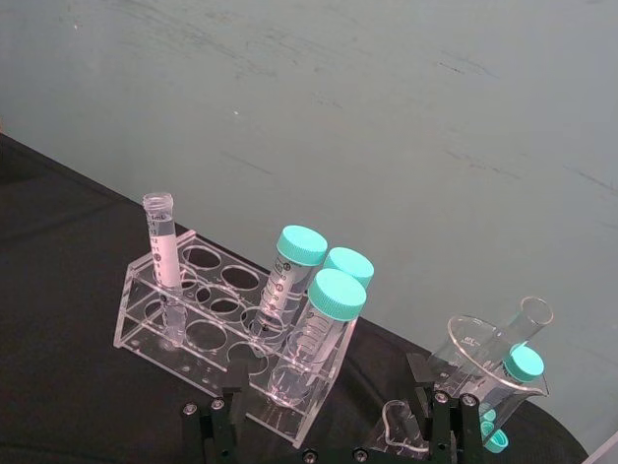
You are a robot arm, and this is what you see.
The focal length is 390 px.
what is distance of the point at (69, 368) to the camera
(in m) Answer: ~0.262 metres
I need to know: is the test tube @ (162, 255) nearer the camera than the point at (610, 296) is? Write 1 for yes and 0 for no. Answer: 1
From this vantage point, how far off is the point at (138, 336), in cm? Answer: ~29.4 centimetres
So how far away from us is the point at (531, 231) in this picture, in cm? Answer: ~66.8 centimetres
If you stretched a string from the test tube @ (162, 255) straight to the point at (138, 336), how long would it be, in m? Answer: ~0.081 metres
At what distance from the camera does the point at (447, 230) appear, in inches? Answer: ~28.3 inches
